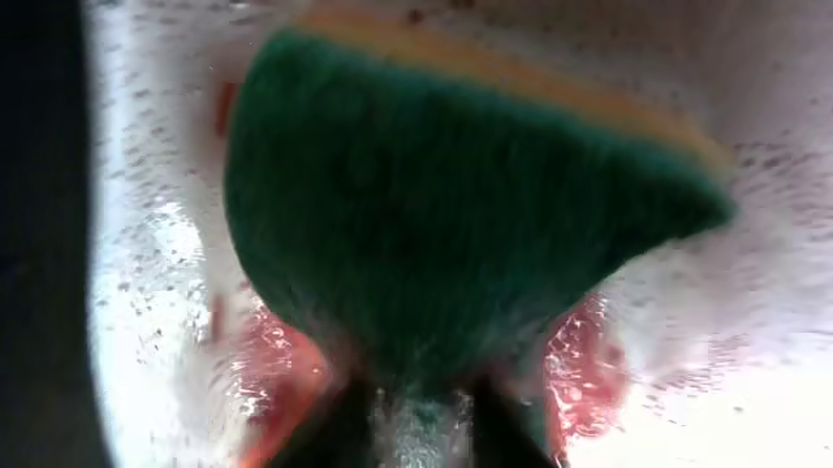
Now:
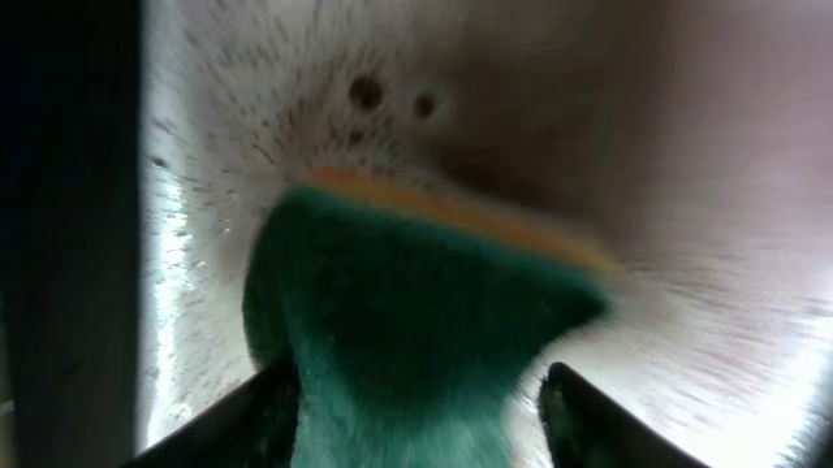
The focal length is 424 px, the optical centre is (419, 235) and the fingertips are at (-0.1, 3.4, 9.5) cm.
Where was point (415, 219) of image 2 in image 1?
[464, 78]
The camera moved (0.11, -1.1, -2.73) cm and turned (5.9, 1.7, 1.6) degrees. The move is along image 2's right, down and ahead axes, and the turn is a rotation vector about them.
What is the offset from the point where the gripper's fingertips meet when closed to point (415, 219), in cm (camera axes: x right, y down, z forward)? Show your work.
Same point in image 1: (464, 78)
Lens distortion: small
Corrected for the turn = (464, 78) rotated by (-5.9, -1.7, -1.6) degrees = (446, 125)
Parallax in y = 125 - 219 = -94 px
Pixels from centre = 125 - 235 = -110 px
Depth = (focal length * move down - pixels from centre * move ahead) / parallax = (424 * (-1.1) - (-110) * (-2.73)) / (-94) = (-466.4 - 300.3) / (-94) = -766.7 / (-94) = 8.2 cm
Right of the camera = (x - centre x) * depth / focal length = (415 - 419) * 8.2 / 424 = -0.1 cm
Down from the camera = (y - centre y) * depth / focal length = (219 - 235) * 8.2 / 424 = -0.3 cm
From the fingertips = (right, down, depth) - fingertips = (-0.1, -0.3, 8.2) - (-0.1, 3.4, 9.5) = (0.0, -3.7, -1.3) cm
Would closing now pinch that exact spot? no
